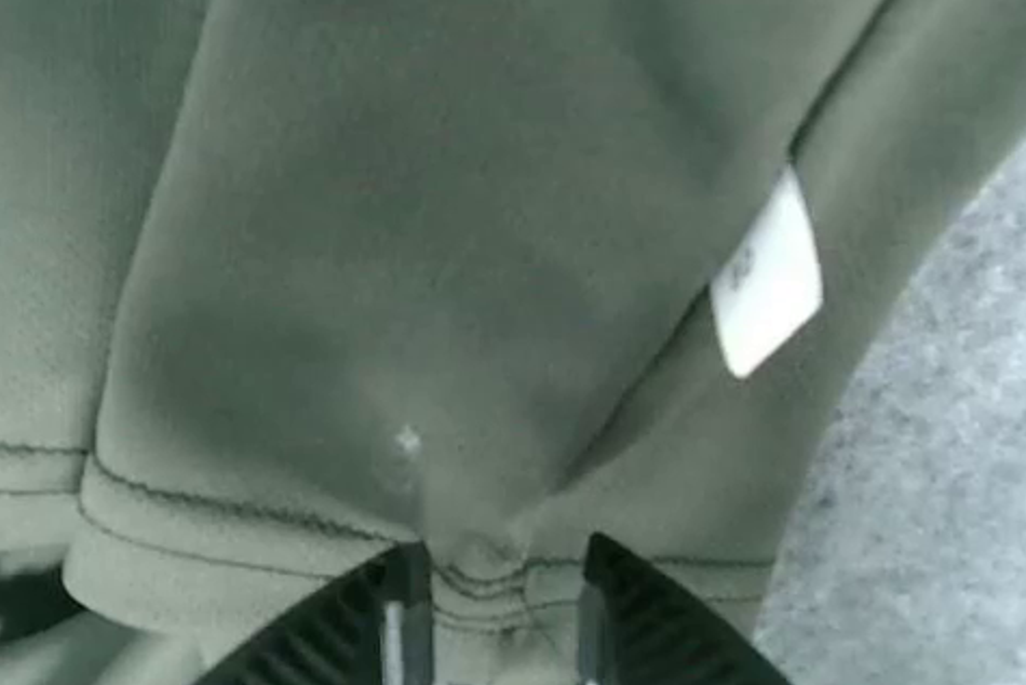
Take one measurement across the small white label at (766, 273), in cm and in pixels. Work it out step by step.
Real size ≈ 1.2 cm
Edge pixels: (734, 253), (820, 308)
Apparent size = sqrt((820 - 734)^2 + (308 - 253)^2) = 102 px
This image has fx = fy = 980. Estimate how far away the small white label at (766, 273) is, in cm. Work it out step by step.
Distance = focal length * real size / apparent size = 980 * 1.2 / 102 = 11.5 cm
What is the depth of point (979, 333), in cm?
14.6
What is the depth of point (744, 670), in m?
0.10
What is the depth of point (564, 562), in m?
0.14
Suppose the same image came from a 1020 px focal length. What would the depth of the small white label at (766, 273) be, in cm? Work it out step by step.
Distance = focal length * real size / apparent size = 1020 * 1.2 / 102 = 12.0 cm
